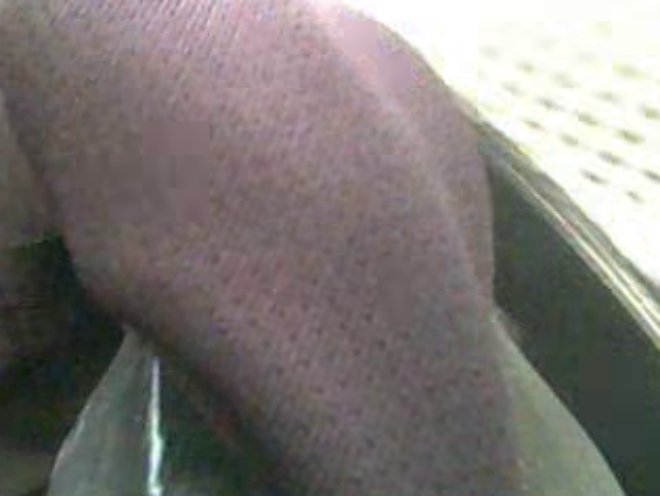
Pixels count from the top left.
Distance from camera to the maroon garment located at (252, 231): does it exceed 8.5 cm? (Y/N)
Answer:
N
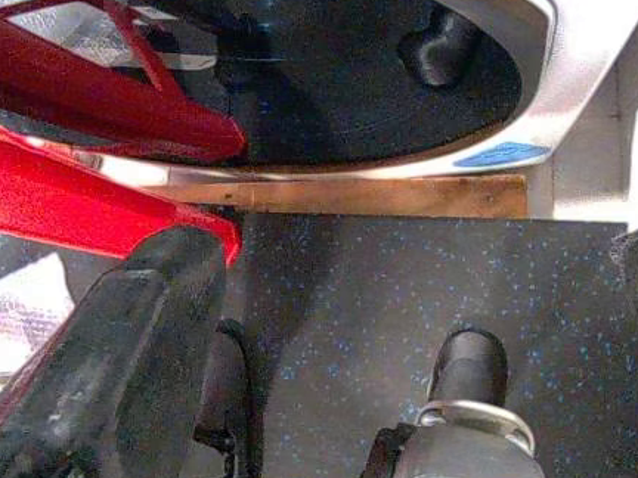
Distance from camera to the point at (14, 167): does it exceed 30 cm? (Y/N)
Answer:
Y
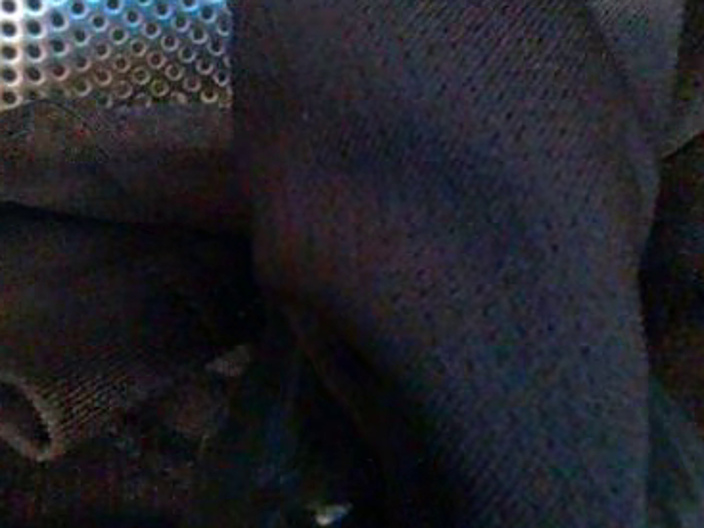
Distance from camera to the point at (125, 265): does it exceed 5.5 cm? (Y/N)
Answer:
Y
